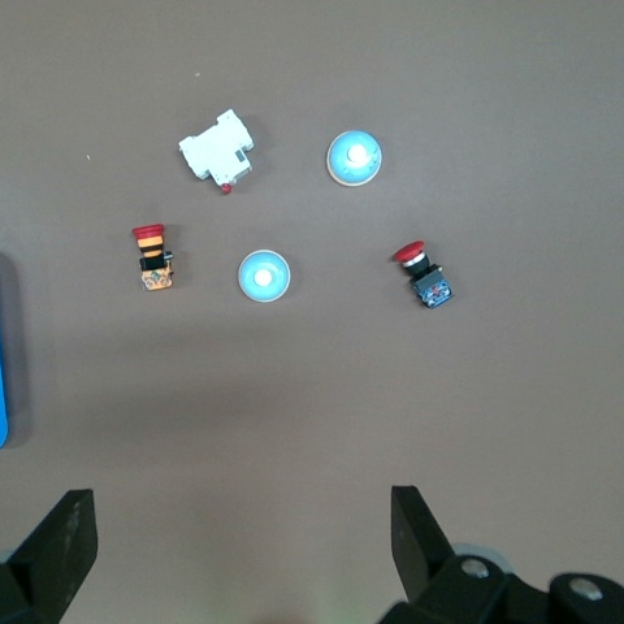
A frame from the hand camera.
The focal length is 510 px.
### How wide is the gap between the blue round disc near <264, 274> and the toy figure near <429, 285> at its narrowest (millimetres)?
125

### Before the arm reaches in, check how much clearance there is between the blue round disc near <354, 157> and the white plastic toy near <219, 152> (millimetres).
87

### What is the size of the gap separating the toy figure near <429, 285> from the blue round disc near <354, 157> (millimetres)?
88

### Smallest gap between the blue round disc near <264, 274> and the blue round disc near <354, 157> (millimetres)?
111

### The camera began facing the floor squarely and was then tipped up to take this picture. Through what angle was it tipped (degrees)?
8

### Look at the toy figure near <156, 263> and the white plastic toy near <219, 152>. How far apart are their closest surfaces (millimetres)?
74

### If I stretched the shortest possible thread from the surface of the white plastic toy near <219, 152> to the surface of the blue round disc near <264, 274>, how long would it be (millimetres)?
74

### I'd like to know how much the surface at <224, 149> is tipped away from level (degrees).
1

